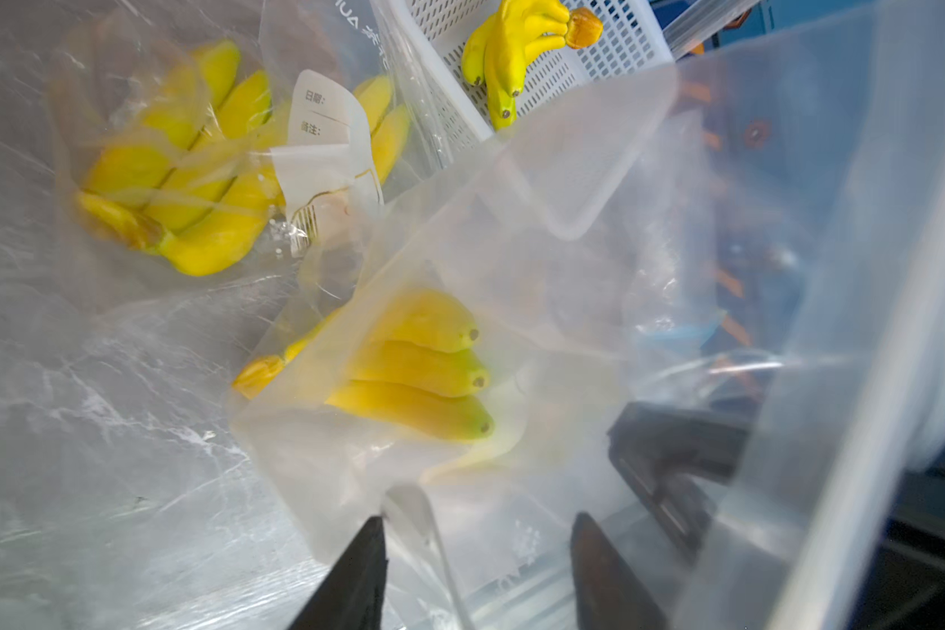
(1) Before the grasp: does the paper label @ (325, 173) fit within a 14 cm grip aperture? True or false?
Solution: true
